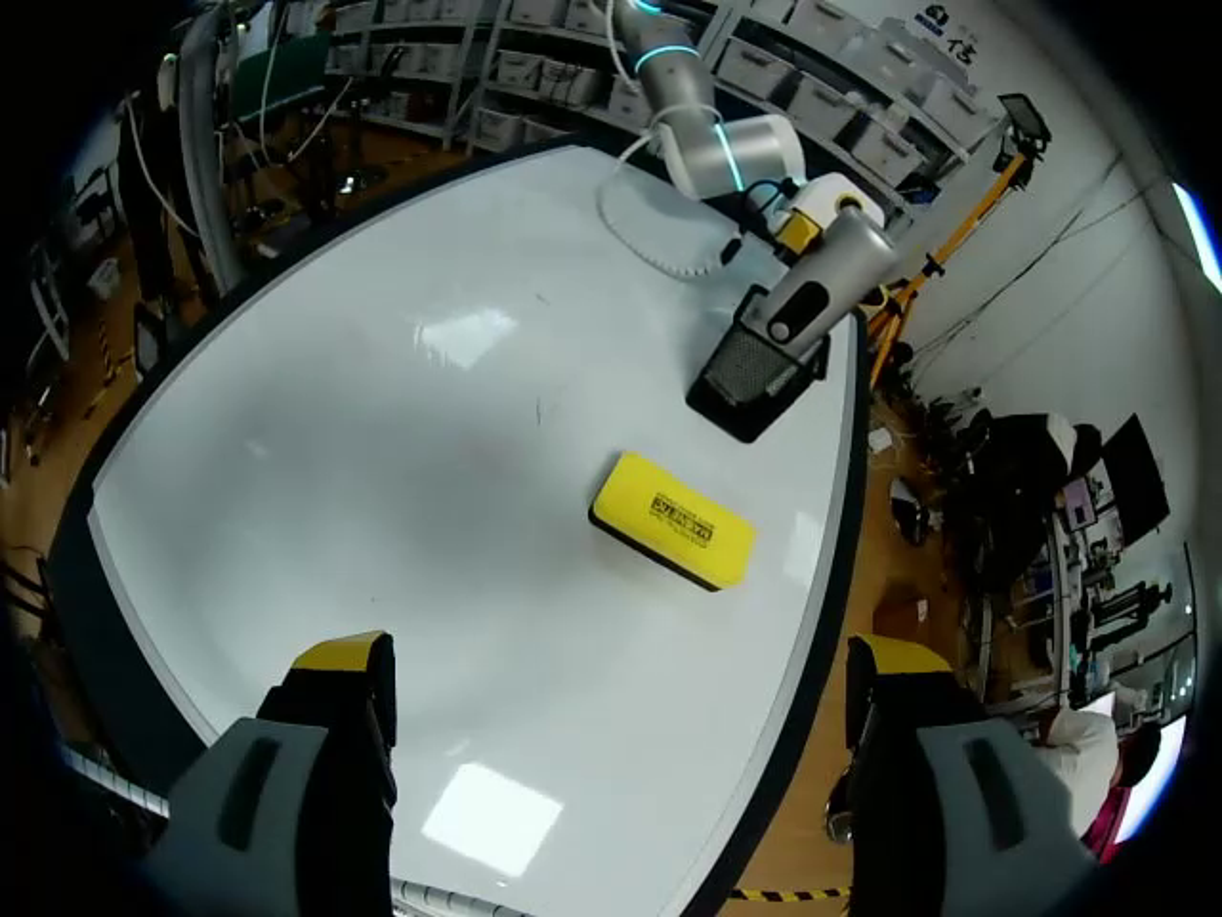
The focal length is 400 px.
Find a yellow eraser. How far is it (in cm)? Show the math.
Location: (674, 520)
Opposite edges: (602, 480), (747, 565)
Size in pixels = sqrt((747 - 602)^2 + (565 - 480)^2) = 168 px
True size: about 11.7 cm
Distance from the camera = focal length * true size / size in pixels = 400 * 11.7 / 168 = 27.9 cm
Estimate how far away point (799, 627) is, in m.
0.277
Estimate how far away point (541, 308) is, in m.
0.335
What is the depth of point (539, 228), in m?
0.393
